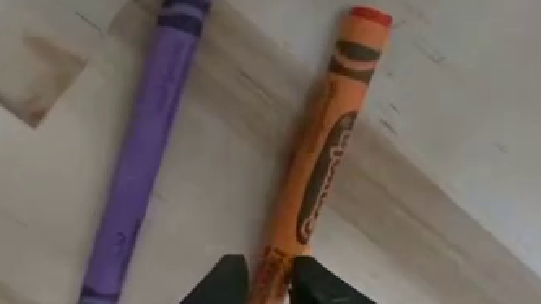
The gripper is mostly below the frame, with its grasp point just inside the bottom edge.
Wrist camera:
TCP correction for the thin orange wax crayon at (315, 173): Right by 0.7 cm, then up by 2.3 cm.
the thin purple wax crayon at (137, 174) separation from fingertips: 3.7 cm.
